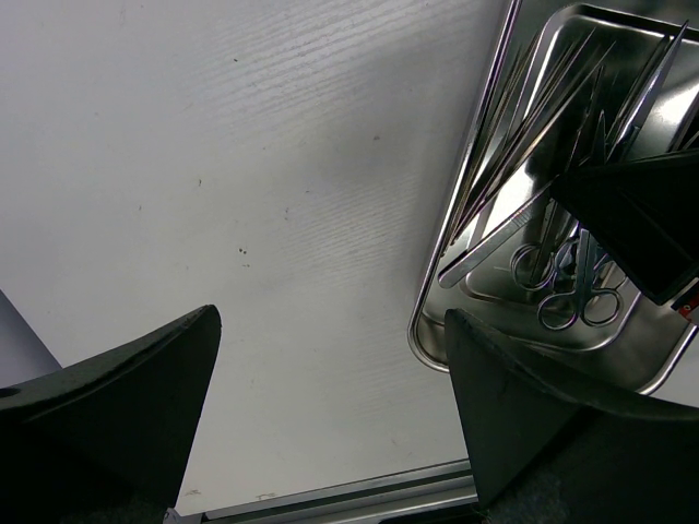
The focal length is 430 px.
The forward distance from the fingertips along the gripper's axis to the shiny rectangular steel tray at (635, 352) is 5.2 centimeters.
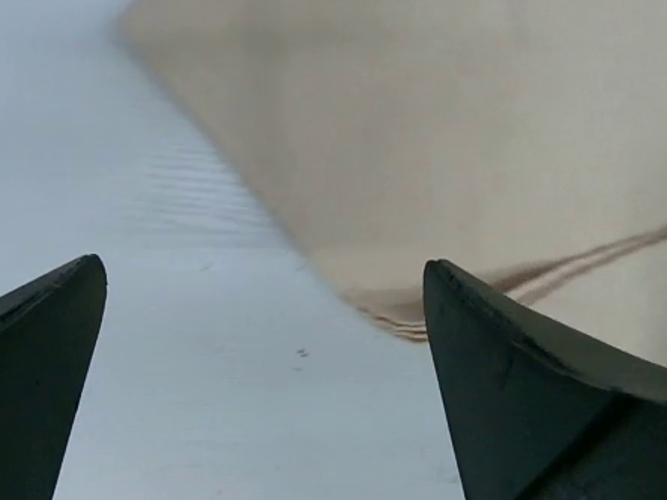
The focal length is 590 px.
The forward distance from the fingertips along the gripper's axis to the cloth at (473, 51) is 13.3 centimeters.
